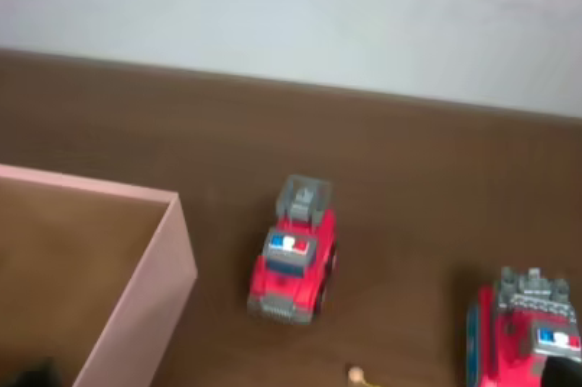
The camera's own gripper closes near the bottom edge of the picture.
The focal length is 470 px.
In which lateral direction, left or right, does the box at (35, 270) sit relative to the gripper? Left.
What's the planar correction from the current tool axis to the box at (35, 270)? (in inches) Left by 9.3 inches; down by 6.1 inches.
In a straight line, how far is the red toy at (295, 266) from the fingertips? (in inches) 10.7 inches.
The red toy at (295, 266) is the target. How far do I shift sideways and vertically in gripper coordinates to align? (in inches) Right by 0.1 inches; down by 4.7 inches.
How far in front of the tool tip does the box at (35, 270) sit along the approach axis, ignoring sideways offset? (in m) 0.297 metres.
